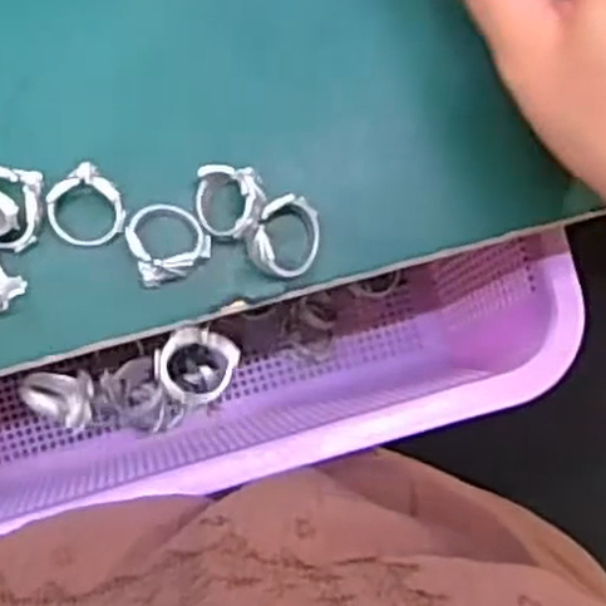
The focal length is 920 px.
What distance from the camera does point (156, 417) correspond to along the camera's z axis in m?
0.416

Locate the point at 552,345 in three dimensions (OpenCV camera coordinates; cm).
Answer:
(9.8, 1.8, 38.2)

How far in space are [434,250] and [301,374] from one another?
14.6 cm

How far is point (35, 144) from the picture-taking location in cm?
29.5

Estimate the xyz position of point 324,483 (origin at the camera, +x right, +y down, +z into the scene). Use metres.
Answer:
(0.007, 0.061, 0.309)

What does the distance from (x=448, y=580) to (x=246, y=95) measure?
165mm

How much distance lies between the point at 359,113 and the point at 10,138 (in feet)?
0.370

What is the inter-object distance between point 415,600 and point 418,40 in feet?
0.588

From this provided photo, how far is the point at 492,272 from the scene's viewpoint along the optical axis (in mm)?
454

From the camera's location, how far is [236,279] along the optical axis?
304mm

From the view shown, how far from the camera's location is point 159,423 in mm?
414

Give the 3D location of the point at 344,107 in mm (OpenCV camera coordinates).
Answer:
(12, -62, 314)

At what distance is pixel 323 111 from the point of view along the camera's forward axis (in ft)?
1.028

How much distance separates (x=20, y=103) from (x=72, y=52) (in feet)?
0.076

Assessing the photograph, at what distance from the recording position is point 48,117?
29.7cm

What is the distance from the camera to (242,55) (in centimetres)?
31.0

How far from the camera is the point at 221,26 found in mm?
310
